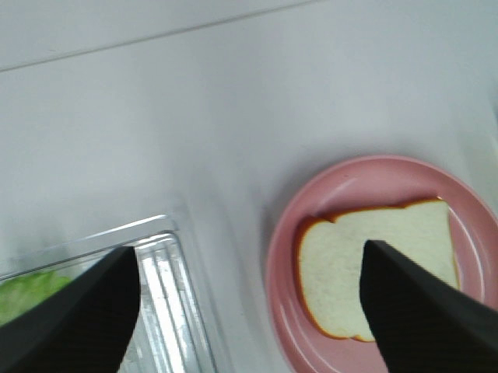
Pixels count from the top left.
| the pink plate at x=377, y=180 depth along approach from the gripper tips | 20.7 centimetres |
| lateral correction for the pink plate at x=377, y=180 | right |
